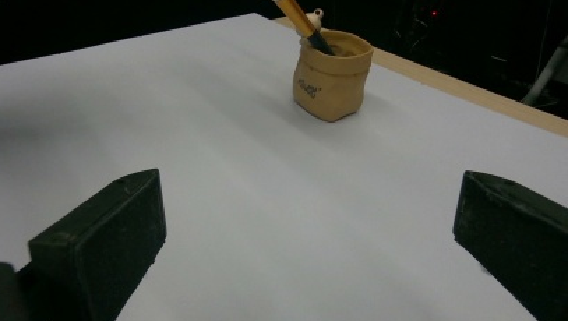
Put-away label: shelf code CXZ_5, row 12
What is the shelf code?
The shelf code is CXZ_5.
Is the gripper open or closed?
Open
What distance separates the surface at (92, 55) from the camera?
46.4 cm, roughly.
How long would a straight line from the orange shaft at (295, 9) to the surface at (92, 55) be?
About 36.0 cm, straight-line.
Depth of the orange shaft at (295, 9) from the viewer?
27.7 cm from the camera.
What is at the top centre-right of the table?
A tan, sack-shaped pot
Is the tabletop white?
Yes, the tabletop is white.
